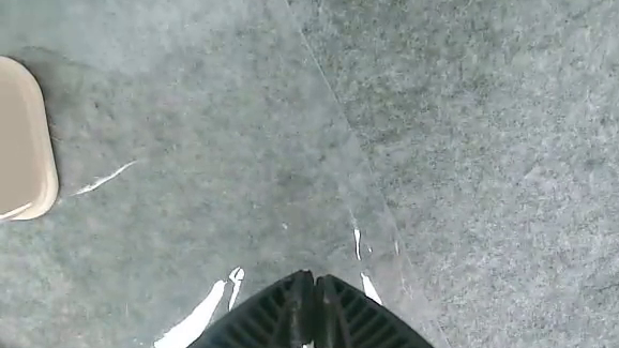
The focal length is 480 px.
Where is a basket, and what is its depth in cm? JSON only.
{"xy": [21, 139], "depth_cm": 21.0}
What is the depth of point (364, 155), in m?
0.230
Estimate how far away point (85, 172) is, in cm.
22.8
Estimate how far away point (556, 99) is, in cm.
22.6
